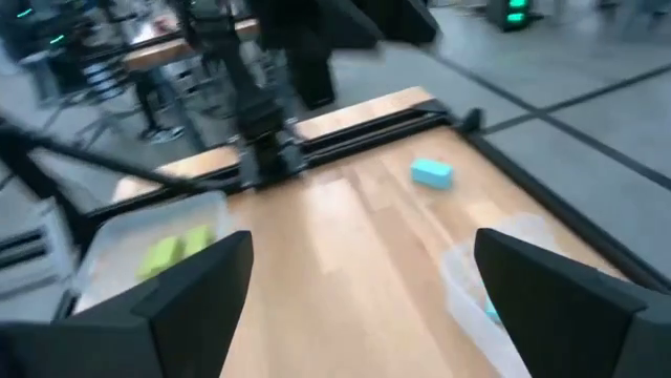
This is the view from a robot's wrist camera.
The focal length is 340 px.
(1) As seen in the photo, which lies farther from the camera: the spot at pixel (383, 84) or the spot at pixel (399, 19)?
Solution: the spot at pixel (383, 84)
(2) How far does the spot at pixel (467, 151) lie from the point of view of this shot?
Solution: 24.4 in
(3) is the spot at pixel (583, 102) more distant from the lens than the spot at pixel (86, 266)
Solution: yes
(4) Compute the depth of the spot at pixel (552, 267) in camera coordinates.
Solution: 3.0 in
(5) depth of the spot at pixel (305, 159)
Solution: 26.0 in
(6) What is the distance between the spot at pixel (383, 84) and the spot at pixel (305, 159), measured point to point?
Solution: 88.8 in
